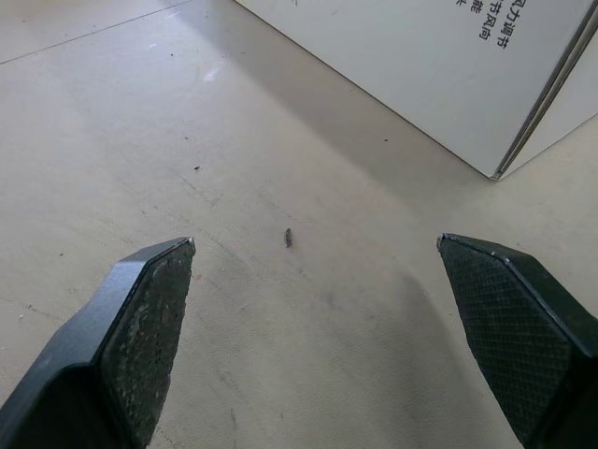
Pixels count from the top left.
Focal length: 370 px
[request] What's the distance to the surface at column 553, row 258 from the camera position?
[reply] about 11.5 cm
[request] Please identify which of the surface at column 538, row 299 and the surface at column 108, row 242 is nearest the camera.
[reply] the surface at column 538, row 299
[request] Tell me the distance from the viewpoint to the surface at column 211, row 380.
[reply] about 9.5 cm
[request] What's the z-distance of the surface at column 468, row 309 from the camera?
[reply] about 9.2 cm
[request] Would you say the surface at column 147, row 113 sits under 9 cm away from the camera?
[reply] no
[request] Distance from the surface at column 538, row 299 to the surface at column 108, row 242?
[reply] about 12.1 cm
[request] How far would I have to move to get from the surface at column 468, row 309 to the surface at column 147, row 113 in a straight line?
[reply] about 15.4 cm
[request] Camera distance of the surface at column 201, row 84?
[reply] about 18.3 cm
